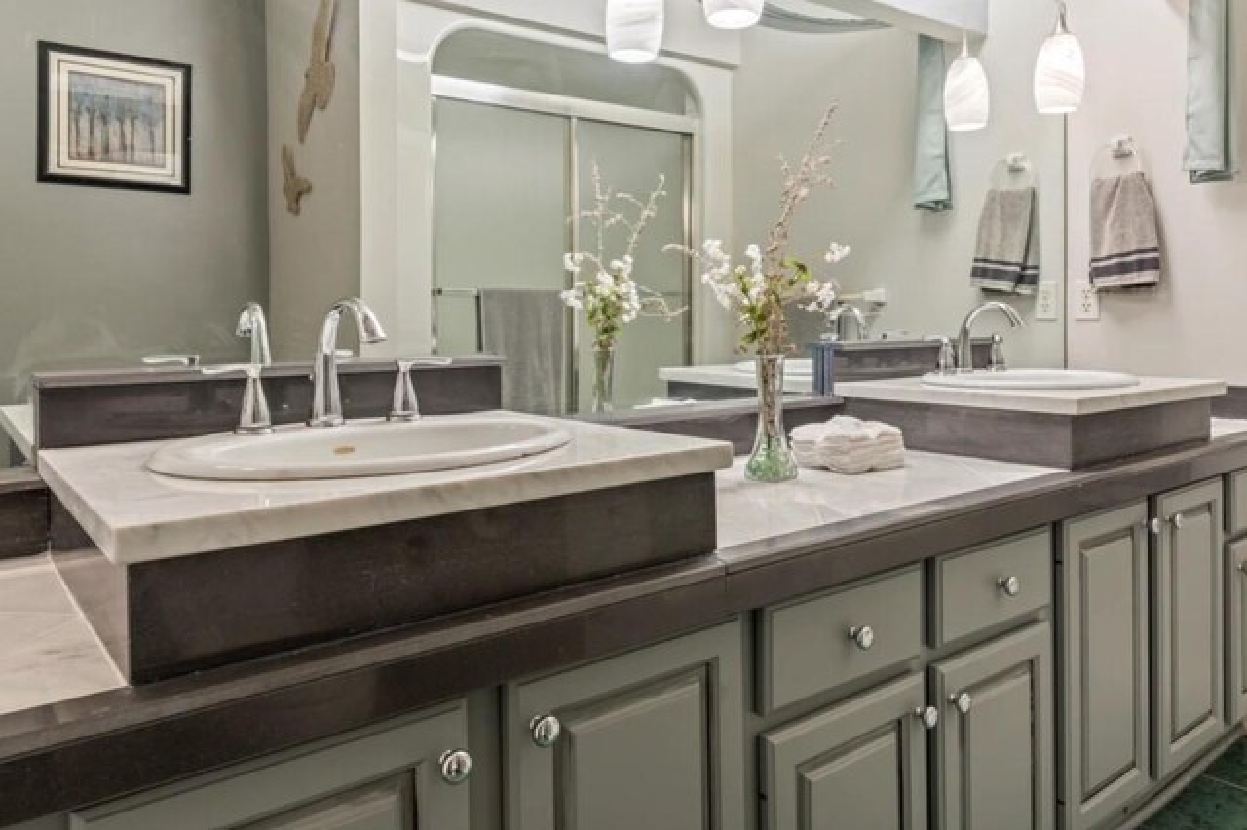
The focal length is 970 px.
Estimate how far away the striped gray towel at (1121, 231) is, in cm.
262.7
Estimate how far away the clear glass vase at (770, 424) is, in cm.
181.7
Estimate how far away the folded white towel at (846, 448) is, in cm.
192.1
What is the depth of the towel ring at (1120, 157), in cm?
264.6
